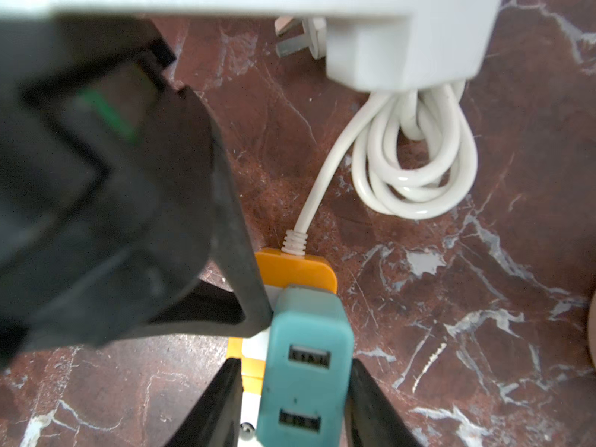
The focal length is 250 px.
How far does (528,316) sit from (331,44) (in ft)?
0.561

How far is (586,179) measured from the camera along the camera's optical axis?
146mm

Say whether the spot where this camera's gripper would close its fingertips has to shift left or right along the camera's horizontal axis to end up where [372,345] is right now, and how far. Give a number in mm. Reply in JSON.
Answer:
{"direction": "right", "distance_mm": 45}

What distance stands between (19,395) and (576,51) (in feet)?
1.296

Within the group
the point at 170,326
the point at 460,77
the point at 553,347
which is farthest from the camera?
the point at 553,347

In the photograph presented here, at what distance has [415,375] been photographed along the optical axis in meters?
0.146

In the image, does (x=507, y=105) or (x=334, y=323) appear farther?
(x=507, y=105)

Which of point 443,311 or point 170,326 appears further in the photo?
point 443,311

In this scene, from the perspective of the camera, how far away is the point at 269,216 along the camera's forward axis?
6.08 inches

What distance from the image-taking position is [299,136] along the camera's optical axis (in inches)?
6.12

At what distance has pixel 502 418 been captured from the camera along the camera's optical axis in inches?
5.63

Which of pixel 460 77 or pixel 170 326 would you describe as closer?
pixel 460 77

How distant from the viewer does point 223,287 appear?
155 millimetres

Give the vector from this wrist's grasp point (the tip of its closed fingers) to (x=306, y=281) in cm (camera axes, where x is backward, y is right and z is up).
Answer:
(-2.6, 0.6, 2.5)

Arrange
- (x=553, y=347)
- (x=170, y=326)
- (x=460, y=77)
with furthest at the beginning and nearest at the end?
(x=553, y=347)
(x=170, y=326)
(x=460, y=77)

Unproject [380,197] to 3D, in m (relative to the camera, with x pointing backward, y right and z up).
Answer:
(-0.128, 0.041, 0.012)

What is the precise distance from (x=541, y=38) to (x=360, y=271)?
0.539 feet

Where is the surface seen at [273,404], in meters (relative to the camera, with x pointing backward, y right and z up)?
(-0.075, -0.007, -0.051)

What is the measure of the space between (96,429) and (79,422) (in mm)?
12

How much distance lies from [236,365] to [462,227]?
139mm

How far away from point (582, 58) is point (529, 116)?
0.042 meters

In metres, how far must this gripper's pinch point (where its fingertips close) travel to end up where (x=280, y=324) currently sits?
0.030

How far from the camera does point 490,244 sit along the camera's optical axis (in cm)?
14.7

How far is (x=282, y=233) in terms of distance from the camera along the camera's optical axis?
15.4cm

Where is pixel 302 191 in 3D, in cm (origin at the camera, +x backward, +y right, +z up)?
(-15.4, 0.2, 1.8)

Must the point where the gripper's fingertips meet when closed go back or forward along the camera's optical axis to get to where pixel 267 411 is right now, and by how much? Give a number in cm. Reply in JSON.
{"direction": "back", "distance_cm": 2.0}

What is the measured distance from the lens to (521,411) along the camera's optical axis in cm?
14.3
